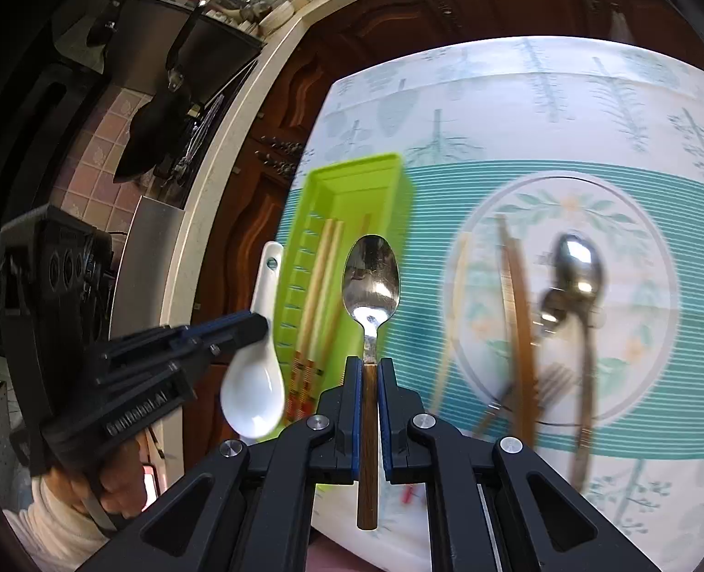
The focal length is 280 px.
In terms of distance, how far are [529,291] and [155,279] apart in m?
0.499

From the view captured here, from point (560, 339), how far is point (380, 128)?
0.300 m

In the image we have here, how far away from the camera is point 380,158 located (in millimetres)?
234

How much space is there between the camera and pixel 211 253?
0.419m

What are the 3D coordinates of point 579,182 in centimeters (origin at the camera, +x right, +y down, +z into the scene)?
(18.3, -8.8, 16.4)

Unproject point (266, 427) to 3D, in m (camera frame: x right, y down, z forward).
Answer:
(-0.055, 0.089, 0.158)

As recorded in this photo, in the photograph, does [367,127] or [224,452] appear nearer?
[224,452]

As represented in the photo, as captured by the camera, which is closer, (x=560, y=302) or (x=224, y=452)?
(x=224, y=452)

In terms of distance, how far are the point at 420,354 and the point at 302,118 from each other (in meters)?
0.560

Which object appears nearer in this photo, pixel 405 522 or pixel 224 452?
pixel 224 452

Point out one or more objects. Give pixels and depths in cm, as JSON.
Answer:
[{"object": "fork", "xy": [557, 377], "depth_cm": 15.1}, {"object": "pale chopstick", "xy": [451, 316], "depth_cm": 21.2}, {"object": "metal spoon", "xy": [371, 282], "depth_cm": 13.4}, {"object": "floral plate", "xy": [560, 182], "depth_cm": 17.4}, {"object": "tray", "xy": [354, 166], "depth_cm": 25.9}]

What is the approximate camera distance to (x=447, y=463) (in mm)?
59

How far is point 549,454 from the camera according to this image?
0.137 meters

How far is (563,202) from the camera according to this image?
171 millimetres

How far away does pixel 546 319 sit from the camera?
0.526 feet

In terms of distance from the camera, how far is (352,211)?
29.7cm

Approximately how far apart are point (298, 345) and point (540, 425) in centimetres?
24.1

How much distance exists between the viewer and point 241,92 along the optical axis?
0.448m
